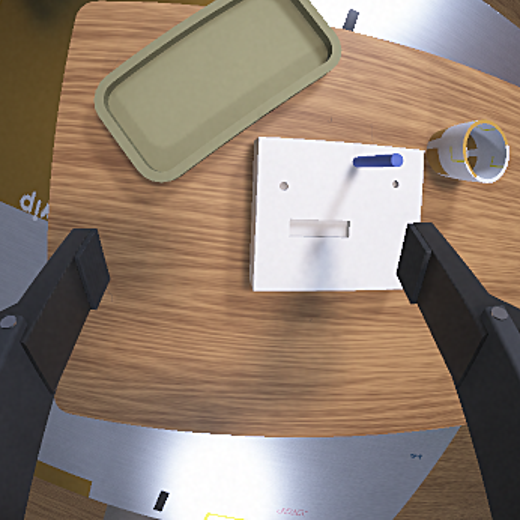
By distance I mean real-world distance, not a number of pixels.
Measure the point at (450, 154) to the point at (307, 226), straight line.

96 mm.

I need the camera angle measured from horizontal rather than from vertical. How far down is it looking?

75°.

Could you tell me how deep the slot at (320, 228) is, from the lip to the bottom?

5 mm.

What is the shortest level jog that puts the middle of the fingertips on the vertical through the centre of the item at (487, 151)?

147 mm.

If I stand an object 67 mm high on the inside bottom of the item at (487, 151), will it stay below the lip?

No.

